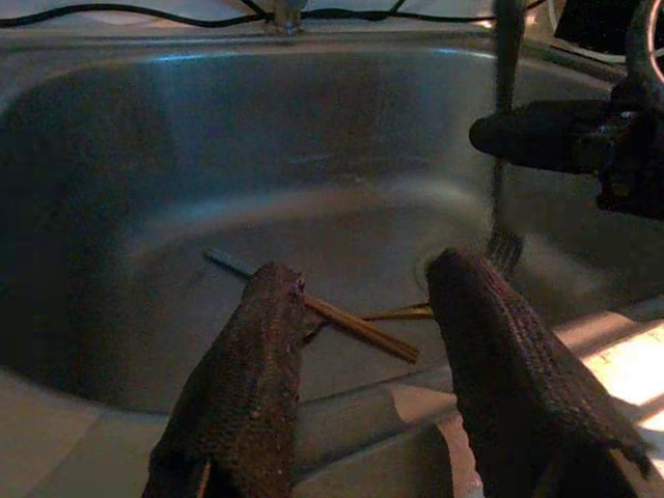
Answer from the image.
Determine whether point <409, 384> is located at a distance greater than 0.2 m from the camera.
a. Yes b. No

b.

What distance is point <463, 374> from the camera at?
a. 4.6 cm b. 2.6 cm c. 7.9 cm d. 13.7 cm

c.

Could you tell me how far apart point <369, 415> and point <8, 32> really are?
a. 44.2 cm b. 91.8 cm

a.

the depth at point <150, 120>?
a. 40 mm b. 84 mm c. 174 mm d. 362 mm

d.

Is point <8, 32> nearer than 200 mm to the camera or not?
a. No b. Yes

a.

